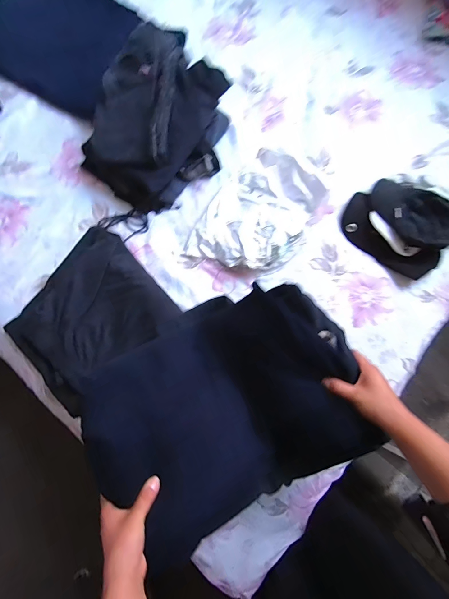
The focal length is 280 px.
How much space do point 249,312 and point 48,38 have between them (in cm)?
106.7

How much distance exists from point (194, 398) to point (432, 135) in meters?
1.072

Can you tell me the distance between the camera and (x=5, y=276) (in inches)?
27.24

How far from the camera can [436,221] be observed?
73.0 cm

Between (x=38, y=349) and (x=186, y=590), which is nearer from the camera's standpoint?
(x=38, y=349)

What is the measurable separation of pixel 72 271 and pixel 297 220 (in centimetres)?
57.8

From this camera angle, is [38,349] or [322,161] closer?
[38,349]

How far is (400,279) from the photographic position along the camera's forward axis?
0.739 metres

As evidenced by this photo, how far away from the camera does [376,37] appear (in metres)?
0.908

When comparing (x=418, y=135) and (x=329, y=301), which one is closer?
(x=329, y=301)

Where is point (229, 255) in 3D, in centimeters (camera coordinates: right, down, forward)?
(1.2, -10.8, 68.8)

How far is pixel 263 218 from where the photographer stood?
27.11 inches

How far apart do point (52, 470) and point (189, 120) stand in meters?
1.773

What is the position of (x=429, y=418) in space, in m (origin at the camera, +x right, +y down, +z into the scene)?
(0.891, 0.519, 1.209)

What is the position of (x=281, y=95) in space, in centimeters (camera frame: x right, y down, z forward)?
(17.5, -62.6, 85.5)

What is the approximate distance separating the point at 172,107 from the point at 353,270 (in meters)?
0.598

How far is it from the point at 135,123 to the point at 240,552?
0.996 meters

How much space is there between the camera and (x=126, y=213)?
2.446 ft

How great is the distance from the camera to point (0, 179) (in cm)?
75.0

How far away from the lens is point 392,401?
1.344 feet

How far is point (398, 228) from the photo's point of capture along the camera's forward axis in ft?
2.349

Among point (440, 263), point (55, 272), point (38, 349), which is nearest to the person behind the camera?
point (38, 349)

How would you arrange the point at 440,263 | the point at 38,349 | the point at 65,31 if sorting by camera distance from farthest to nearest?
the point at 65,31, the point at 440,263, the point at 38,349
